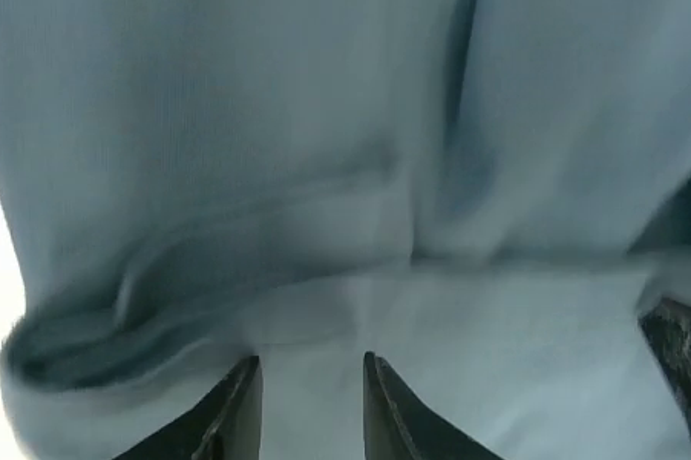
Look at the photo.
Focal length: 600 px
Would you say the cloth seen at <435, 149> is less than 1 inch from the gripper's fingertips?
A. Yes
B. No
B.
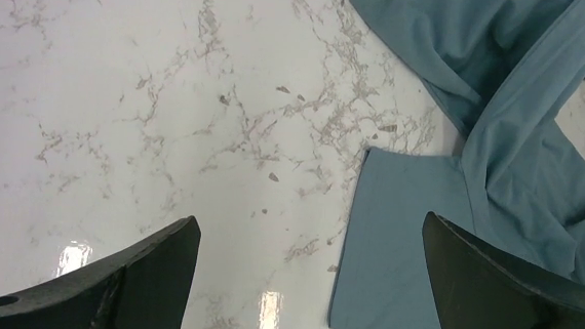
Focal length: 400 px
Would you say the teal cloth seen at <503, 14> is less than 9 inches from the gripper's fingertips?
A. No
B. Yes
A.
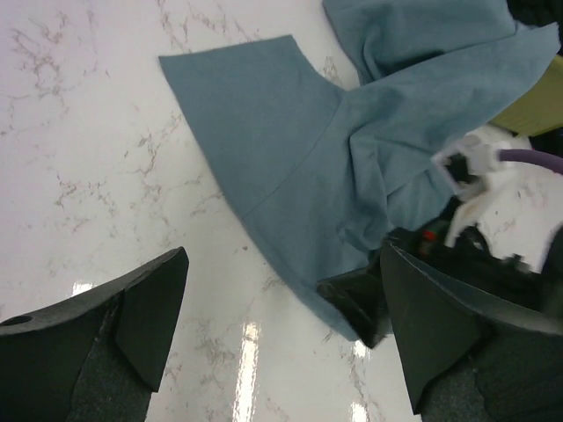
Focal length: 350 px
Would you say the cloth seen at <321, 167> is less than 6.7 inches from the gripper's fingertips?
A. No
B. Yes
A.
